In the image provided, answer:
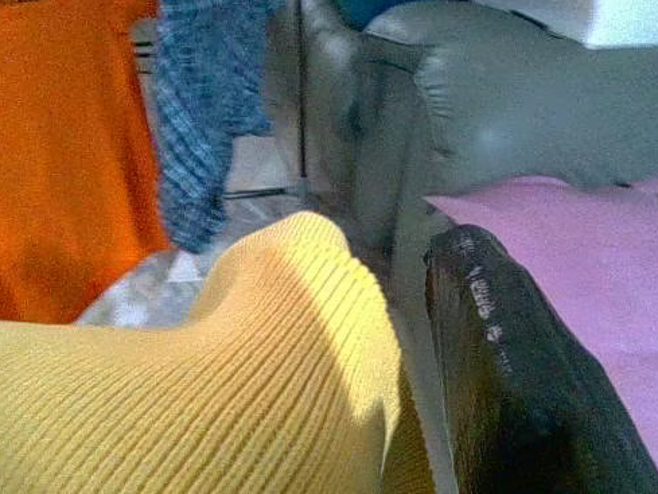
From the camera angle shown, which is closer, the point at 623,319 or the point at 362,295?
the point at 362,295

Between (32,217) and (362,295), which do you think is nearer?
(362,295)

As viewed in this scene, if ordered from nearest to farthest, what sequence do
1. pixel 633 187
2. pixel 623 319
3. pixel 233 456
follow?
1. pixel 233 456
2. pixel 623 319
3. pixel 633 187

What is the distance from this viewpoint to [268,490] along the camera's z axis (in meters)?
0.077

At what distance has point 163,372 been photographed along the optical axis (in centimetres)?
9.2

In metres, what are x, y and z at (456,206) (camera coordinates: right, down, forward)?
(0.162, -0.051, 0.683)

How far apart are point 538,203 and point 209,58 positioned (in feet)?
1.478

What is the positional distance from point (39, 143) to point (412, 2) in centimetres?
69.0

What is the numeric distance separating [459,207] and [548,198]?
5.16 inches

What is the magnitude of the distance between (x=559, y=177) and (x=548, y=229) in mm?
132

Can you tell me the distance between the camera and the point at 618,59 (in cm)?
79.4

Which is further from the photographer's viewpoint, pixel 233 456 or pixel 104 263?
pixel 104 263

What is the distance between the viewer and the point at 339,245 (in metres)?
0.125

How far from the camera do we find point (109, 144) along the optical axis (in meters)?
0.777

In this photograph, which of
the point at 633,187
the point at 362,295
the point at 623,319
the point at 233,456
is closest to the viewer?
the point at 233,456

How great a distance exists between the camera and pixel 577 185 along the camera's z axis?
2.515ft

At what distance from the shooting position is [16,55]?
60.5cm

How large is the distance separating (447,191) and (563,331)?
678 mm

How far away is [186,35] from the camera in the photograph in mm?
597

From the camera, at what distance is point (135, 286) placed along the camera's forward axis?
107.6 cm

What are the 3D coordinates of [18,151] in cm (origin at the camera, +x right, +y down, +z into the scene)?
(-37.0, -11.4, 65.0)

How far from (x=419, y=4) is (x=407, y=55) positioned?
4.99 inches

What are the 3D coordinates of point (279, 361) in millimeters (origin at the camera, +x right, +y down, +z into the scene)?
(-8, 19, 91)
